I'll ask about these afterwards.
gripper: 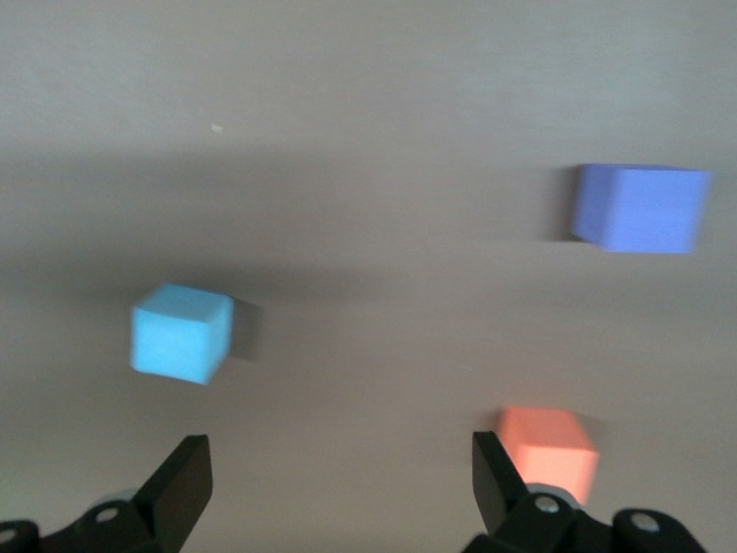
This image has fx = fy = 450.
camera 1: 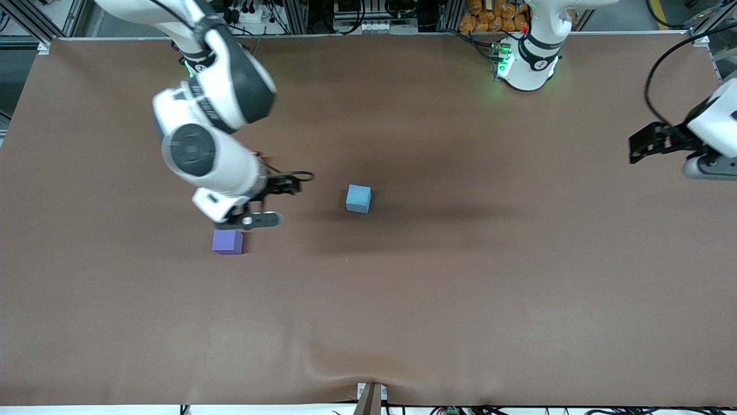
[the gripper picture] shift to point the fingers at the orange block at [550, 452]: right 17.2 cm, down 12.0 cm
